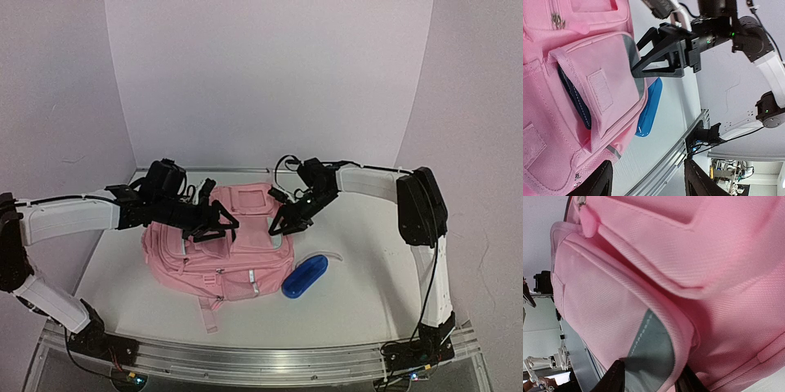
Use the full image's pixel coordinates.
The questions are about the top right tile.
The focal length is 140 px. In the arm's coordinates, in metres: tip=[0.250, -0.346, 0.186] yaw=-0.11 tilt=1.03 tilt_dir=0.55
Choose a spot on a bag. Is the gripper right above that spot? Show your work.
Bag: at (547, 122)
Spot straight below the gripper: (592, 145)
Offset right in the image: about -0.052 m
Offset up in the image: about 0.027 m
Image right, in the arm's axes = (cos(yaw), sin(yaw)) = (cos(-0.11), sin(-0.11)) = (0.994, -0.110)
Image up, in the arm's axes = (-sin(yaw), cos(yaw)) = (0.110, 0.994)
Move = offset right * image right + offset up * image up = -0.052 * (0.994, -0.110) + 0.027 * (0.110, 0.994) = (-0.049, 0.033) m
Target = tip + move = (0.250, -0.346) + (-0.049, 0.033) = (0.201, -0.313) m
Length of the move = sqrt((-0.049)^2 + 0.033^2) = 0.059 m
Lined up (within 0.02 m)? 0.059 >= 0.02, so no
